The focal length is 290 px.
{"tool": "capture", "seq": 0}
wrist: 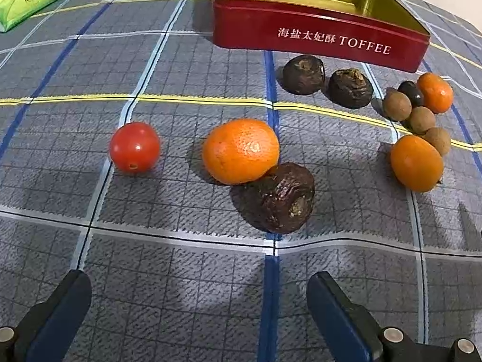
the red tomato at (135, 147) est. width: 1.2 inches
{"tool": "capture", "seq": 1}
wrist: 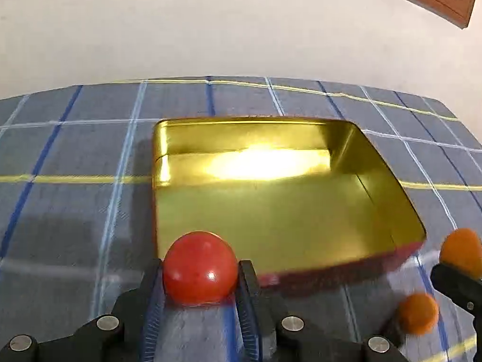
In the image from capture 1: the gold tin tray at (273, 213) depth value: 10.8 inches
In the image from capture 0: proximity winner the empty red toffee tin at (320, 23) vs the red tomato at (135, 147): the red tomato
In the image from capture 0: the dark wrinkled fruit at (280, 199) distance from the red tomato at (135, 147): 3.3 inches
